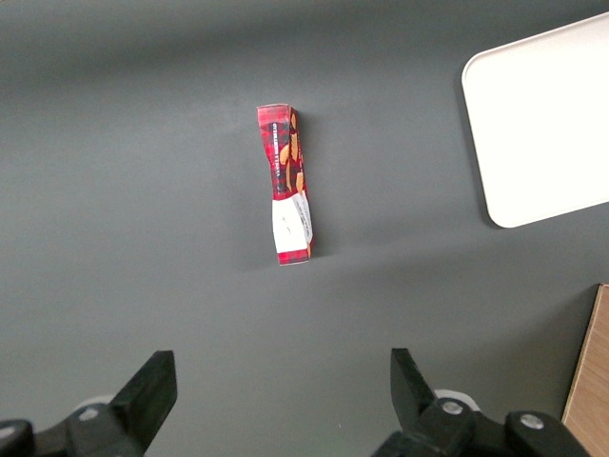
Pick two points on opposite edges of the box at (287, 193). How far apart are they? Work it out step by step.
Real size ≈ 20.7 cm
Edge pixels: (276, 105), (296, 262)
Apparent size = √((296 − 276)² + (262 − 105)²) = 158 px
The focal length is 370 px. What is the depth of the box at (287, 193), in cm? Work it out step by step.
Distance = focal length × real size ÷ apparent size = 370 × 20.7 ÷ 158 = 48.5 cm
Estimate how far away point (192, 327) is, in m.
0.63
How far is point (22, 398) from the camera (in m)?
0.67
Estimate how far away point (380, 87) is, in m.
0.55
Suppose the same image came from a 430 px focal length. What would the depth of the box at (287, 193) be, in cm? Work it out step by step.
Distance = focal length × real size ÷ apparent size = 430 × 20.7 ÷ 158 = 56.3 cm
